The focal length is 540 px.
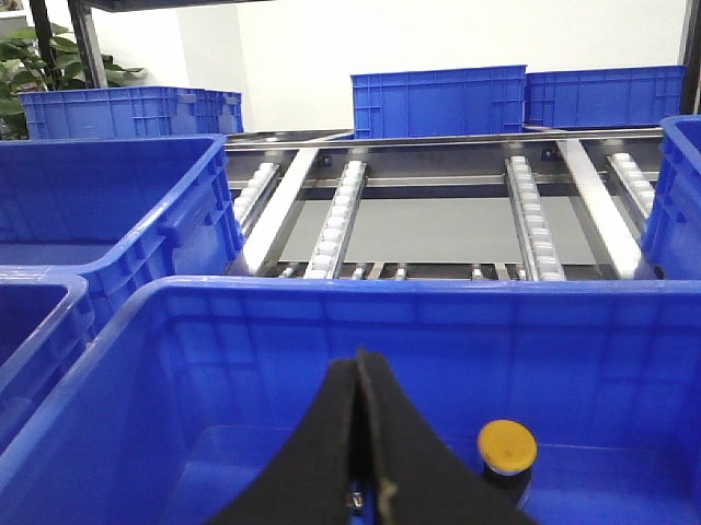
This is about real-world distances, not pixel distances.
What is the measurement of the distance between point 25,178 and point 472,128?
1.024 meters

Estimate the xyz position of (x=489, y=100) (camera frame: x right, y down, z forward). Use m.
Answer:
(0.360, -0.381, 1.375)

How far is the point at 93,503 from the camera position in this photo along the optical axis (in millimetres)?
347

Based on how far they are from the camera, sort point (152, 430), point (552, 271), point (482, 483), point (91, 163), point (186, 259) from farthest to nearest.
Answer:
point (91, 163) → point (552, 271) → point (186, 259) → point (152, 430) → point (482, 483)

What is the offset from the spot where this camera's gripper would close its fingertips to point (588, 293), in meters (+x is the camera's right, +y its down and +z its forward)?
(0.162, -0.002, 0.254)

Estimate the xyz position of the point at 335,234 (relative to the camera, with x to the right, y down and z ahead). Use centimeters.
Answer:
(-1.7, -2.3, 80.6)

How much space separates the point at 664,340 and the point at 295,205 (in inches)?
24.35

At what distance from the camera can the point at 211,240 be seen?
675 mm

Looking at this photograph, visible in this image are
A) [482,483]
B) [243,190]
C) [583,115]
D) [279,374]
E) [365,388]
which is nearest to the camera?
[482,483]

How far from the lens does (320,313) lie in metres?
0.412

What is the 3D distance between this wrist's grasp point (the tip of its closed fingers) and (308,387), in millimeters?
354

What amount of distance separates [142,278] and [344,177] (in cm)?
55.5

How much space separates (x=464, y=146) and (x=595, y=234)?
378 millimetres

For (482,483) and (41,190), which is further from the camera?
(41,190)

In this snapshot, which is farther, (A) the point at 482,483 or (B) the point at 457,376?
(B) the point at 457,376

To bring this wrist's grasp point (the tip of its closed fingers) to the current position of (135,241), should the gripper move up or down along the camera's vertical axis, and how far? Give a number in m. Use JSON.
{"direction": "up", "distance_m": 0.040}

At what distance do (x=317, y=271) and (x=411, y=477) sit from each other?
0.638 m

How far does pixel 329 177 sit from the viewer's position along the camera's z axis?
1.089m

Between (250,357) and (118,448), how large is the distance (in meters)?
0.117

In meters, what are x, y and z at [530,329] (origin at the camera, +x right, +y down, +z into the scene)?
(0.133, 0.058, 0.392)

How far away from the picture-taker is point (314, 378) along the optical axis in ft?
1.479

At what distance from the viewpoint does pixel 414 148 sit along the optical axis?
3.433 ft

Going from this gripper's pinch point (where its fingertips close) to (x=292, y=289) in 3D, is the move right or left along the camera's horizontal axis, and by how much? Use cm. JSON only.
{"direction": "left", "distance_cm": 4.4}

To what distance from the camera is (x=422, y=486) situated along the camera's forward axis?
69 millimetres

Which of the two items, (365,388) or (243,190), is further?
(243,190)

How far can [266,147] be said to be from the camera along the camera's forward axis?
1.104 meters

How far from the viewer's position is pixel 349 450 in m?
0.083
